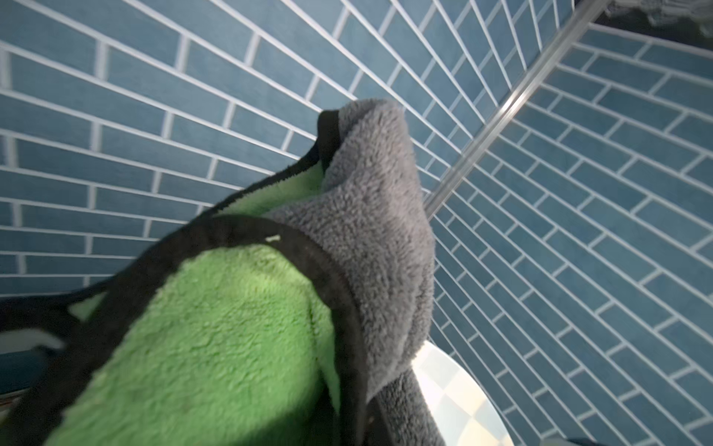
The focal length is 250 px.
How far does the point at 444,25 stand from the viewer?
39.0cm

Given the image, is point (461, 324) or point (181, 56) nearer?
point (181, 56)

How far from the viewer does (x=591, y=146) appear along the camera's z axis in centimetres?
52.4

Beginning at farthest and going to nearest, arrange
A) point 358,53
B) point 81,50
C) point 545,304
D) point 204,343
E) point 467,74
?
1. point 545,304
2. point 467,74
3. point 358,53
4. point 81,50
5. point 204,343

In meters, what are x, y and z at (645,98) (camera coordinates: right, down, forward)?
(0.572, -0.252, 0.482)

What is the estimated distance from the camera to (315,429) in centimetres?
6.5

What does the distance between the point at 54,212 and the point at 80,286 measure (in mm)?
148

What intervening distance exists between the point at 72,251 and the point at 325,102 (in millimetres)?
414

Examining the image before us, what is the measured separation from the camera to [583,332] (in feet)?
1.671

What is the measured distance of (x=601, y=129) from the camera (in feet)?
1.694

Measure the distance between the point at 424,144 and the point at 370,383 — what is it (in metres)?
0.555

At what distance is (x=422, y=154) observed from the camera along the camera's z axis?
56.6 centimetres

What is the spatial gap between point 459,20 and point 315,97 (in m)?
0.262

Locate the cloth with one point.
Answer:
(377, 216)

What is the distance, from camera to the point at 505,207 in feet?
2.039

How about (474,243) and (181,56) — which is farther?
(474,243)

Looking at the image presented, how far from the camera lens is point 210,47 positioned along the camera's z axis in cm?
27.5

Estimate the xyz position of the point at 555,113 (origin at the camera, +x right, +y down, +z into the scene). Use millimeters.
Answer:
(471, -265, 568)
